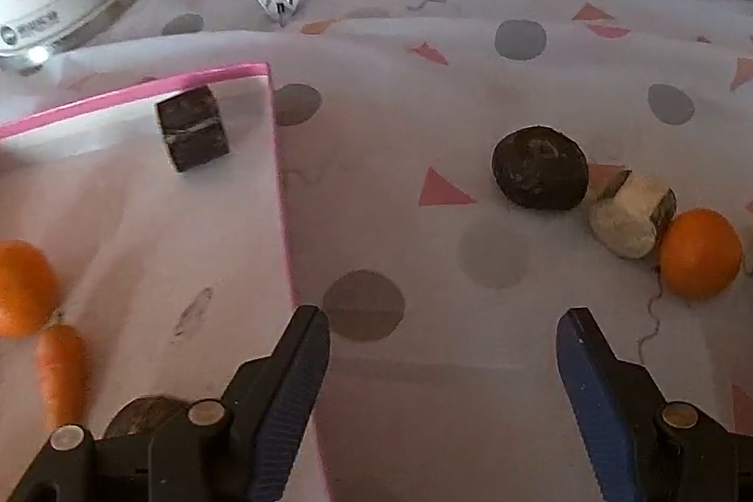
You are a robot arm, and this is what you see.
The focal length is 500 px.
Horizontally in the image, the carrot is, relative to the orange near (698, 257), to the left.
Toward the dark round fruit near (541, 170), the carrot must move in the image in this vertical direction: up.
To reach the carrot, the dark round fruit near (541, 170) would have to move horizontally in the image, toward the left.
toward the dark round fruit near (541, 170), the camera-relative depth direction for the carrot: farther
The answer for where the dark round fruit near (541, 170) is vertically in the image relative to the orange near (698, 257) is up.
